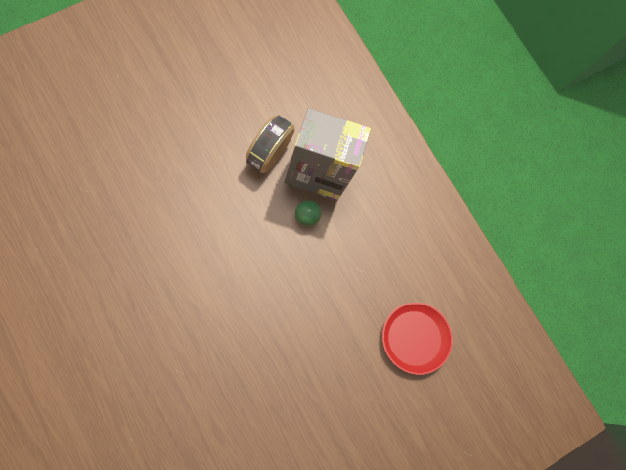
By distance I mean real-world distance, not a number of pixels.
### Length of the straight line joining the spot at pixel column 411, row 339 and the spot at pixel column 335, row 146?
0.31 m

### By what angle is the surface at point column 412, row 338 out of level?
0°

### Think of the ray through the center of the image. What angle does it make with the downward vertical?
15°

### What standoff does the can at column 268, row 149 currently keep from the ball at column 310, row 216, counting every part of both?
0.07 m

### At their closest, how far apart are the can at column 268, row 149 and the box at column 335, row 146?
0.01 m

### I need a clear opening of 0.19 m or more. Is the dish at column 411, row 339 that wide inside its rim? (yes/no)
no

